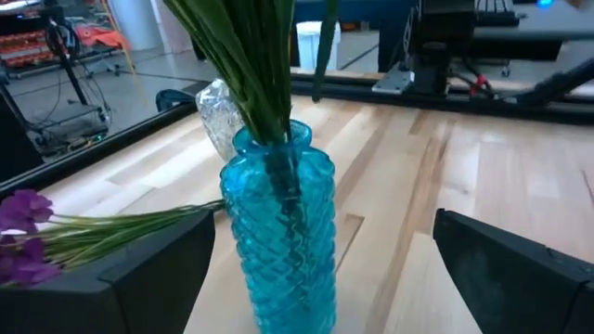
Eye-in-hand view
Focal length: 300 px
Operator: Which way would you flick the purple sprig at <27, 236>, left or right from the camera's view, to widen its gap to the blue vase at <277, 231>?
Robot: Left.
Operator: A crop window is centered on the blue vase at <277, 231>. To re-center it on the purple sprig at <27, 236>, which way should it slide, right or left?
Robot: Left.
Operator: Applying a synthetic depth-of-field filter focused right near the lens, which would lose less detail, the purple sprig at <27, 236> or the blue vase at <277, 231>?
Robot: The blue vase.
